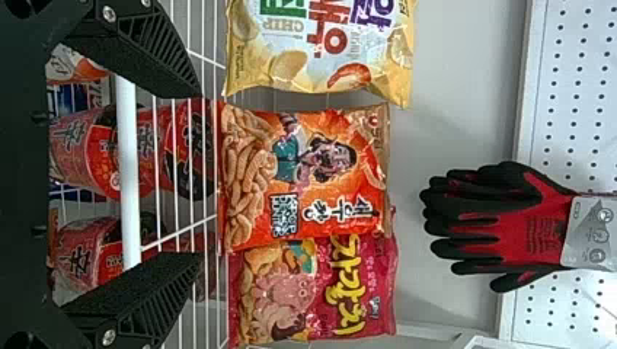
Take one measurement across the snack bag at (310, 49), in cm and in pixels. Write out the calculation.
Physical size: about 22.0 cm
Edges: (227, 47), (412, 53)
Size in pixels = sqrt((412 - 227)^2 + (53 - 47)^2) = 185 px
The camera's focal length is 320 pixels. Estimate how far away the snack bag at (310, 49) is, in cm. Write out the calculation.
Depth = focal length * physical size / size in pixels = 320 * 22.0 / 185 = 38.1 cm
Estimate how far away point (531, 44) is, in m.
0.380
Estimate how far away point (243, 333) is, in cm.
38.8
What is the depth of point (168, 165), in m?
0.372
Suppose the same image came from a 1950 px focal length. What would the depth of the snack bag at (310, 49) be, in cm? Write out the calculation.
Depth = focal length * physical size / size in pixels = 1950 * 22.0 / 185 = 231.9 cm
